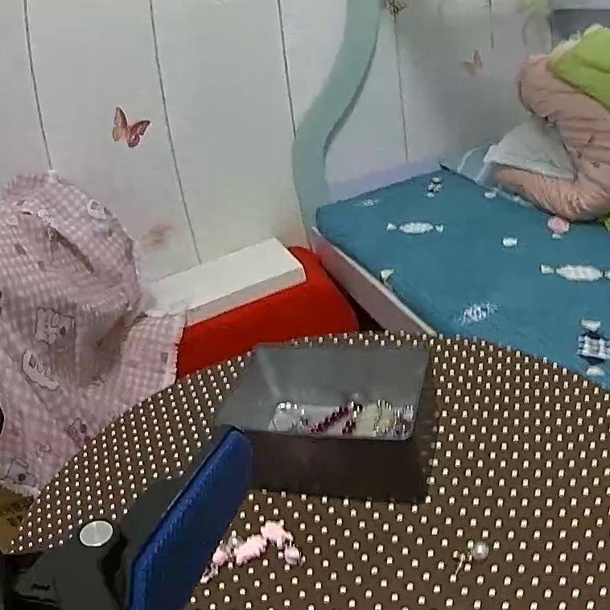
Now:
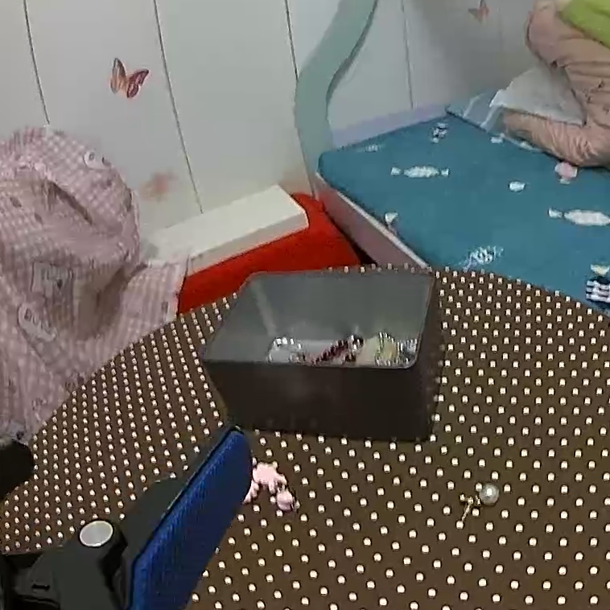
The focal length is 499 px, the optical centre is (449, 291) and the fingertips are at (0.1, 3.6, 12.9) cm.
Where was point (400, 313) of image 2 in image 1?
[397, 383]
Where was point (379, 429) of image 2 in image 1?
[378, 491]
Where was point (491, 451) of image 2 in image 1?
[482, 512]
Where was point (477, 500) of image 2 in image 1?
[469, 556]
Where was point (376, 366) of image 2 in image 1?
[375, 436]
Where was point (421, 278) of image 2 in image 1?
[417, 348]
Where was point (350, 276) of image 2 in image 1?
[350, 347]
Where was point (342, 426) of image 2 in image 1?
[344, 487]
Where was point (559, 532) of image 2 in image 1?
[544, 584]
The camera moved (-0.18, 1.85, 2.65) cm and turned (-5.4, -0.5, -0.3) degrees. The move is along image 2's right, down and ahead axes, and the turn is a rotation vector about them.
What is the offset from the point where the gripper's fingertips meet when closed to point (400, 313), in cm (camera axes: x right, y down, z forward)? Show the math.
In image 1: (397, 383)
Lens distortion: small
With the camera's turn undone = (397, 383) rotated by (5.4, 0.5, 0.3) degrees = (402, 335)
Parallax in y = 335 - 313 = 22 px
Pixels from centre = 335 - 291 = 44 px
Depth = (focal length · move down - pixels from centre · move ahead) / parallax = (499 · 1.85 - 44 · 2.65) / 22 = (923.15 - 116.6) / 22 = 806.55 / 22 = 36.7 cm
Right of the camera = (x - centre x) · depth / focal length = (400 - 449) · 36.7 / 499 = -3.6 cm
Down from the camera = (y - centre y) · depth / focal length = (313 - 291) · 36.7 / 499 = 1.6 cm
Offset = (right, down, depth) - fingertips = (-3.6, 1.6, 36.7) - (0.1, 3.6, 12.9) = (-3.7, -2.0, 23.8) cm
Between the fingers? no
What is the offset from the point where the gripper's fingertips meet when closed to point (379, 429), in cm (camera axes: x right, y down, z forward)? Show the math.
In image 1: (378, 491)
Lens distortion: too large to triangulate
Depth by eye ≈ 29.9 cm
Right of the camera ≈ -4.3 cm
Down from the camera ≈ 8.5 cm
Offset = (right, down, depth) - fingertips = (-4.3, 8.5, 29.9) - (0.1, 3.6, 12.9) = (-4.4, 4.9, 17.0) cm
Between the fingers? no
